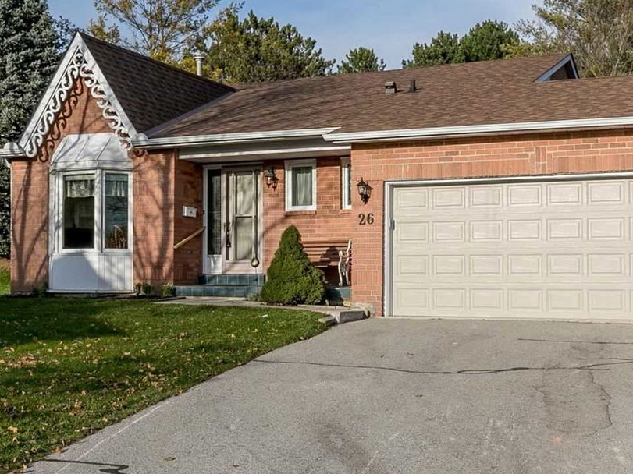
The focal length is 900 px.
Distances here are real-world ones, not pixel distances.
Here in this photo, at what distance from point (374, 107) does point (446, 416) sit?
10.2 metres

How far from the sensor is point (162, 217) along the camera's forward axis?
16.8 m

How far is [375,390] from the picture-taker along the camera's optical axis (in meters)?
8.58

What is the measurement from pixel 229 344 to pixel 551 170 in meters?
5.93

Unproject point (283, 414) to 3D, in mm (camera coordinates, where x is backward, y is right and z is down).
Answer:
(-7689, -284, 1529)

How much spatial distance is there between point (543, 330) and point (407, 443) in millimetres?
5950

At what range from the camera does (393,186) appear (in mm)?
14517

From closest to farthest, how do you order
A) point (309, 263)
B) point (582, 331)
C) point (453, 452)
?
point (453, 452)
point (582, 331)
point (309, 263)

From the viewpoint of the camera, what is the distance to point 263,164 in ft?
57.2

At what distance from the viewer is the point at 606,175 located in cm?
1340

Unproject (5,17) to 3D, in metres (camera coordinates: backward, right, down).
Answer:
(-29.14, -10.18, -7.17)

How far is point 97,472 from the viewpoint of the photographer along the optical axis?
6.05 m

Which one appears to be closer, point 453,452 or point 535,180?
point 453,452

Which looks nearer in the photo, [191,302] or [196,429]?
[196,429]

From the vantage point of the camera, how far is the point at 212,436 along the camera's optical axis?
6.97m

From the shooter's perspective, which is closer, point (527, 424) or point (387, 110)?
point (527, 424)

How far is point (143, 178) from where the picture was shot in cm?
1708

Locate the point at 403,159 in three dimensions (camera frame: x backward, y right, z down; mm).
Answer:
(-14402, 1393, -1240)

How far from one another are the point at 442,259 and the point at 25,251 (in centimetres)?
875

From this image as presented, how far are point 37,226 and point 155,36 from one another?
22730 millimetres

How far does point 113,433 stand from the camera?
700 centimetres

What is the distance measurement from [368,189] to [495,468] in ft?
28.2

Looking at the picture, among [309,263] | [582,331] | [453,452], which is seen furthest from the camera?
[309,263]
